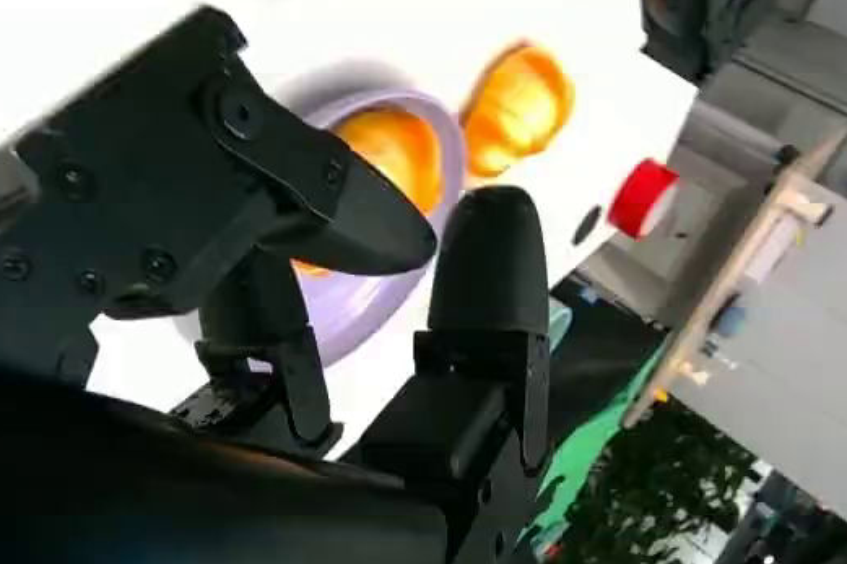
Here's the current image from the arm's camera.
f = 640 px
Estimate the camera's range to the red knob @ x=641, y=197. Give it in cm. 76.8 cm.
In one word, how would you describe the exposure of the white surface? Overexposed
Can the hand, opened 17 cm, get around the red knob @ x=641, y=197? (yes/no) Yes.
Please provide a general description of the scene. Black mechanical fingers extend over a white surface on which a lilac bowl holding something orange stands. Another orange item lies beside the bowl, and a red cylindrical object rests near the edge of the surface. Dark green foliage and grey surfaces are visible in the background.
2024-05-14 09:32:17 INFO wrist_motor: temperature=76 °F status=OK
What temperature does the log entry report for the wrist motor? The log entry reports a wrist motor temperature of 76 °F.
